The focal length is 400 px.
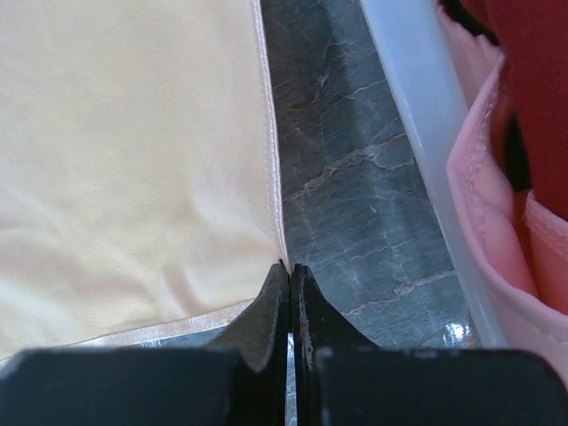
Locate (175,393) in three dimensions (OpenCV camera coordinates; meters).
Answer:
(-0.009, 0.015, 0.032)

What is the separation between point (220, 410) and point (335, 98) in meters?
0.176

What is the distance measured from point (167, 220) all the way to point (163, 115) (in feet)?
0.181

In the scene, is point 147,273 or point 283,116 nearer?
point 283,116

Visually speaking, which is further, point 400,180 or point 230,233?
point 230,233

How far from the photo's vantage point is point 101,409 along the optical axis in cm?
3.2

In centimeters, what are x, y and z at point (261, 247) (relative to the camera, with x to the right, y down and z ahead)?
(-1.2, 1.8, 21.0)

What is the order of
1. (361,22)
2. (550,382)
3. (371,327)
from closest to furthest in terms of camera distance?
(550,382) → (361,22) → (371,327)

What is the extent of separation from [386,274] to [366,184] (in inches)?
1.86

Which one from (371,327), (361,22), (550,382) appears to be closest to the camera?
(550,382)

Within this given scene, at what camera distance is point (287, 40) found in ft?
0.625

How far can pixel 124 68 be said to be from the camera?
0.686ft

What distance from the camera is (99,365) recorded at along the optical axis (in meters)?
0.034

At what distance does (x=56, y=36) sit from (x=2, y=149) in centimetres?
7.3

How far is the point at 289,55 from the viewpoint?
0.191 meters

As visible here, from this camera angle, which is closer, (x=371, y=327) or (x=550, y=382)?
(x=550, y=382)

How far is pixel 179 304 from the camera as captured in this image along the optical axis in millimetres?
228

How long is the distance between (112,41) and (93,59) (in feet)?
0.048

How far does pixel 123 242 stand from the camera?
22.8cm

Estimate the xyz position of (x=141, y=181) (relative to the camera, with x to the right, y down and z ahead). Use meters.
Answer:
(-0.077, -0.017, 0.218)

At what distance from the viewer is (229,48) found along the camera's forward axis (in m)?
0.196

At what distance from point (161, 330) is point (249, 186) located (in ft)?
0.335

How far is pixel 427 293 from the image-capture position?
0.655 feet
